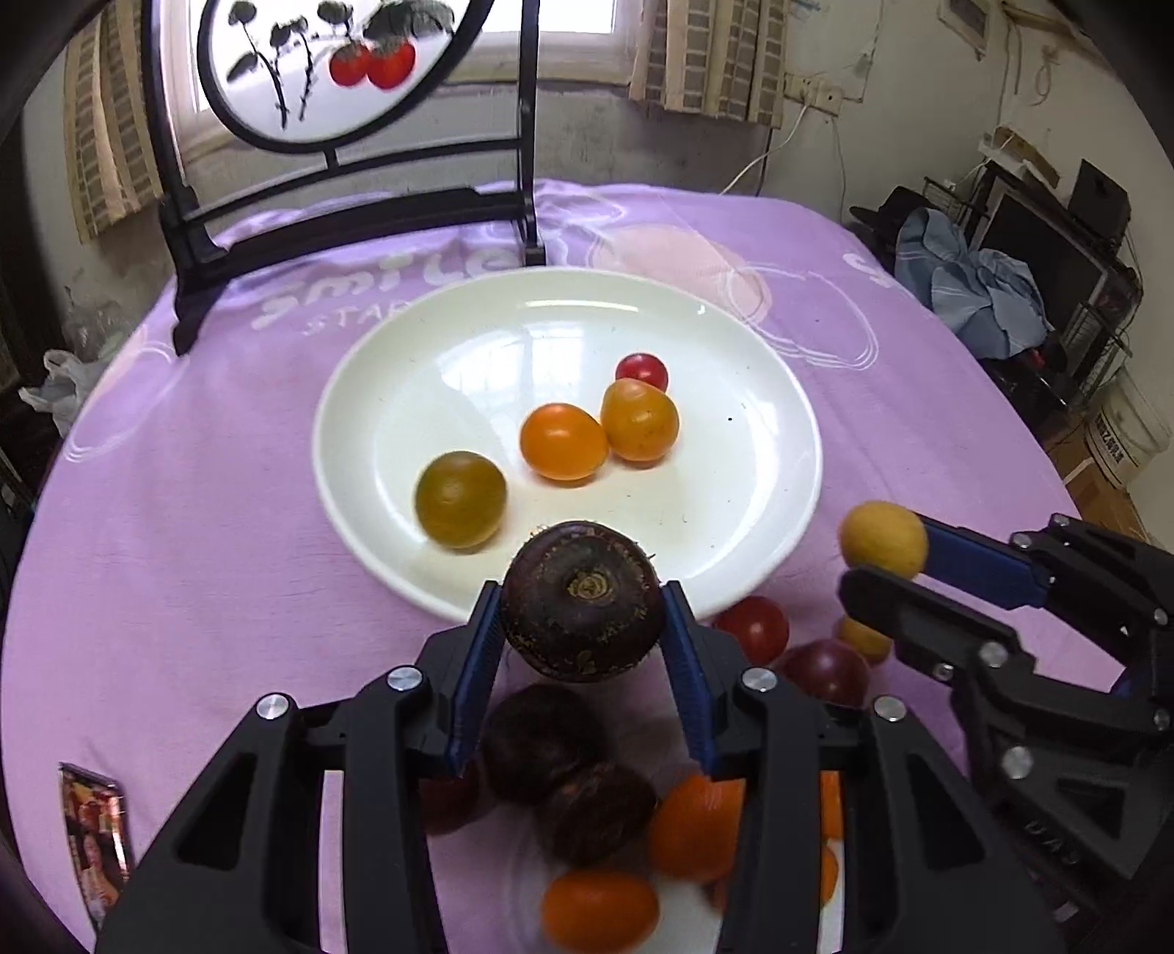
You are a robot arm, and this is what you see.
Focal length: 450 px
As for the dark brown fruit located at (601, 806) and the white oval plate located at (450, 376), the farther away is the white oval plate.
For the dark round fruit located at (580, 614), the width is 1.6 inches.
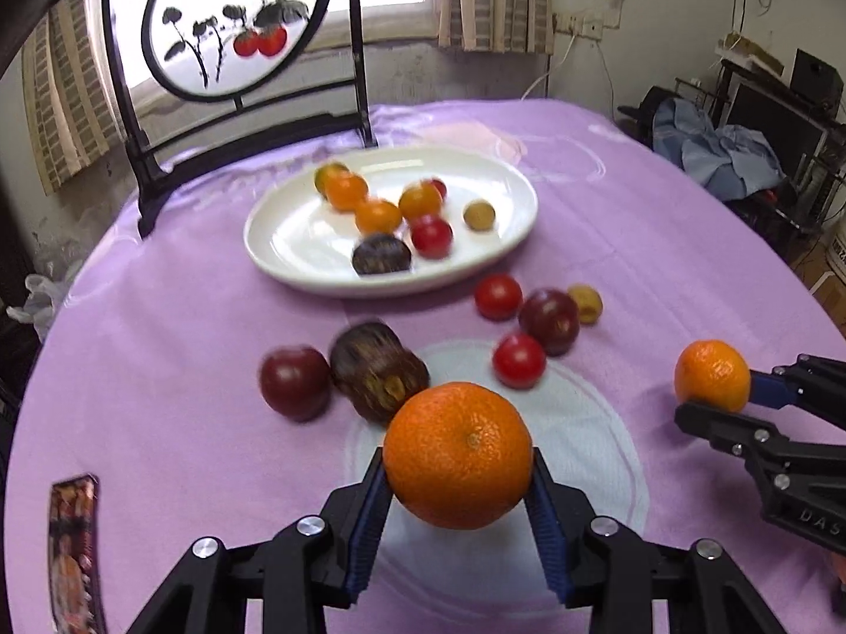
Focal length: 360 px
As for the orange located at (456, 447) and the white plate located at (302, 242), the farther away is the white plate.
For the orange located at (456, 447), the width is 1.7 inches.
